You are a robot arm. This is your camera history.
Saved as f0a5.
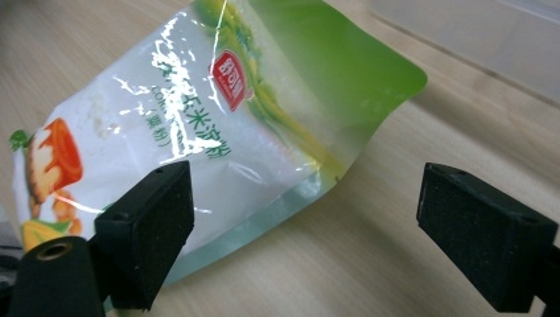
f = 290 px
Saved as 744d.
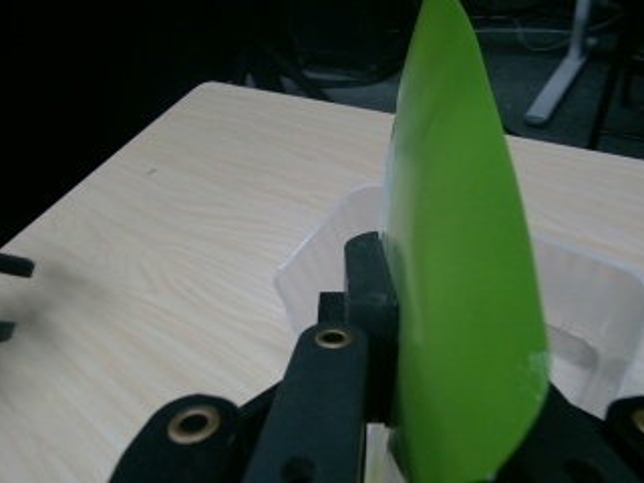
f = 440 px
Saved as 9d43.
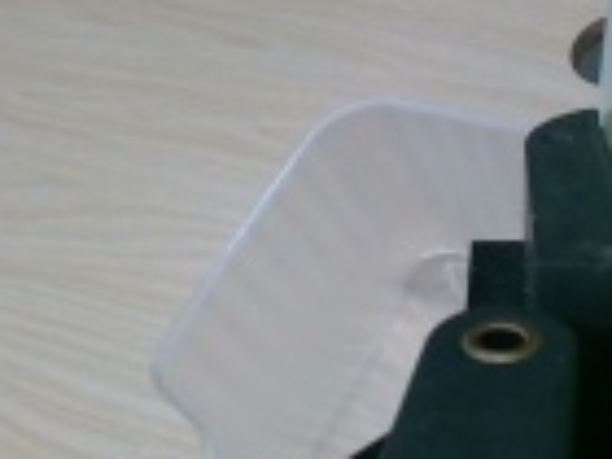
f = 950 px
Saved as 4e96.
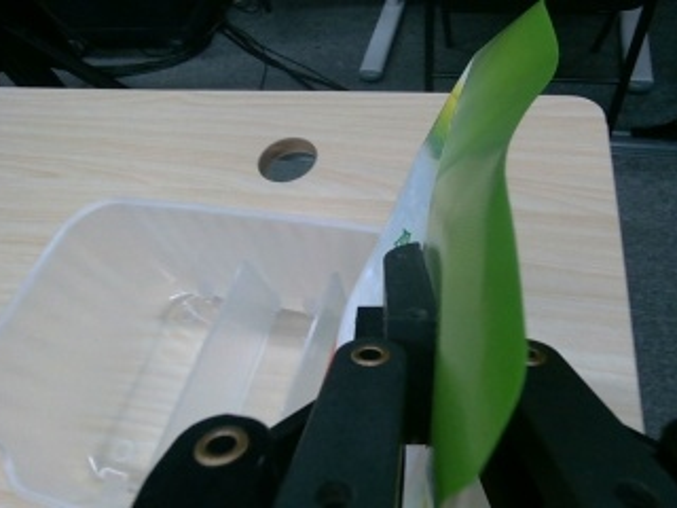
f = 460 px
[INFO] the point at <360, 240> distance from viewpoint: 9 inches
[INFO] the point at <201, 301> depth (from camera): 13 inches
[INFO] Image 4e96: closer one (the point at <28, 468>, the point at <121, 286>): the point at <28, 468>
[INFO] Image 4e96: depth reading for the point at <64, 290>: 10 inches
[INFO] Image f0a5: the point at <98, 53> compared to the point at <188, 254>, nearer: the point at <188, 254>
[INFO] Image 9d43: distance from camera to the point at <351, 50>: 20 inches
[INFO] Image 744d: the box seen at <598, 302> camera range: 12 inches
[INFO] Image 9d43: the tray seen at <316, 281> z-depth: 15 inches
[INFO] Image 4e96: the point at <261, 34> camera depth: 66 inches
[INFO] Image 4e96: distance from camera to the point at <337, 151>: 15 inches
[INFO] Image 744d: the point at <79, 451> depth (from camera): 16 inches
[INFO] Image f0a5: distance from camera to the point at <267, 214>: 6 inches
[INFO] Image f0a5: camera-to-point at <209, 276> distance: 6 inches
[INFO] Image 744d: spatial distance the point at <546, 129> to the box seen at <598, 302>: 51 inches
